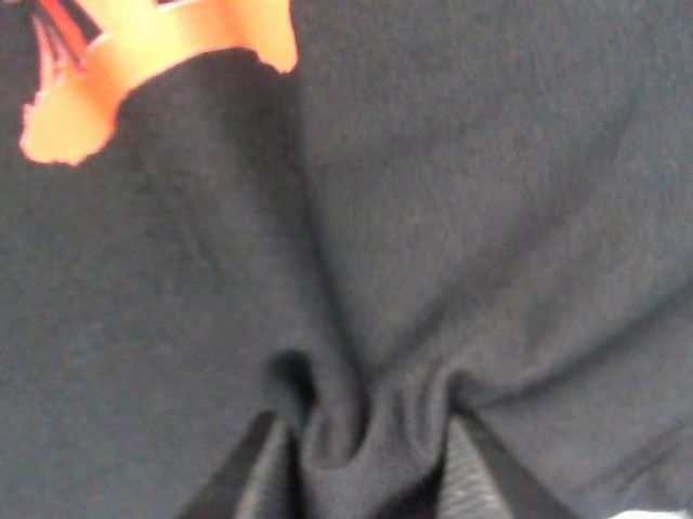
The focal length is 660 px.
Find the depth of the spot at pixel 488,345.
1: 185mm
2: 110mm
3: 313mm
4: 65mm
2

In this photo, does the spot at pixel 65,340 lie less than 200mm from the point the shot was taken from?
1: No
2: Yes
2

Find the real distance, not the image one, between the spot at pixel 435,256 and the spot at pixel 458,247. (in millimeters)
4mm

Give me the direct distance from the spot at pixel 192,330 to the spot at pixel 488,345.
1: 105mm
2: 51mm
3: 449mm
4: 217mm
2

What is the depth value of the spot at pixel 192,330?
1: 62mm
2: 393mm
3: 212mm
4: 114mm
4

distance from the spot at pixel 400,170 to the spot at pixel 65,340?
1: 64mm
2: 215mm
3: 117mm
1

